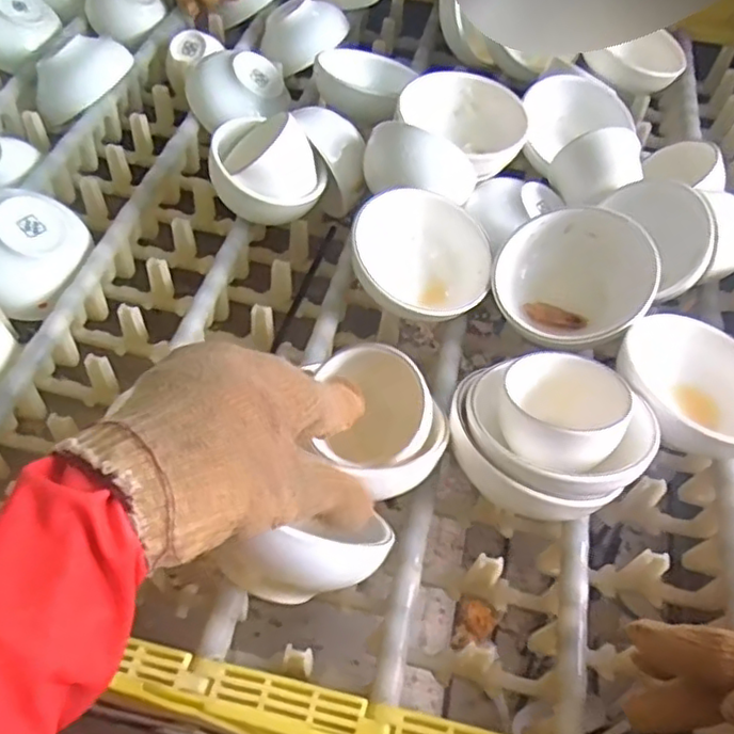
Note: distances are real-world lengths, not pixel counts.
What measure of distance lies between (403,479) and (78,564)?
19.1 cm

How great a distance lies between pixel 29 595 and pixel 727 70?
0.88 metres

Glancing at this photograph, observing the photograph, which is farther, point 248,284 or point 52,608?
point 248,284

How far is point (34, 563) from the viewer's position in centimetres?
24.8

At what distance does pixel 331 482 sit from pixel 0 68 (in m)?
0.69

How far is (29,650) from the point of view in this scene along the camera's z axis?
0.772ft

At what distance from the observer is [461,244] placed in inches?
21.82

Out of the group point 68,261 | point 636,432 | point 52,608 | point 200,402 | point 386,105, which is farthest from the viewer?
point 386,105

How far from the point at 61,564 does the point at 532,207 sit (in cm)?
46.5

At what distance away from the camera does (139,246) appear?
0.63m

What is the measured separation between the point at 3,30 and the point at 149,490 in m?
0.71

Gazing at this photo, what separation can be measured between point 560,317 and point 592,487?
0.18 metres

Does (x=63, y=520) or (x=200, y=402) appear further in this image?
(x=200, y=402)

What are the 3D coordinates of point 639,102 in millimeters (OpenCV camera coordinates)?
(304, -295, 750)

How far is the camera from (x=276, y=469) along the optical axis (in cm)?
31.1

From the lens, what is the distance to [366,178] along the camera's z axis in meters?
0.59

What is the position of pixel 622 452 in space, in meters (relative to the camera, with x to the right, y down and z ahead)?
(0.150, 0.050, 0.393)

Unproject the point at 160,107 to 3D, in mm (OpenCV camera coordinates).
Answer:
(-225, -283, 731)

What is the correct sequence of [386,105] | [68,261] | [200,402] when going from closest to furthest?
[200,402], [68,261], [386,105]

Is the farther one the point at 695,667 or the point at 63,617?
the point at 695,667

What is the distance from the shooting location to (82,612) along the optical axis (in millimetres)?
252

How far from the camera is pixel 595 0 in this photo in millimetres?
838

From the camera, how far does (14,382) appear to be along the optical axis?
1.611 ft
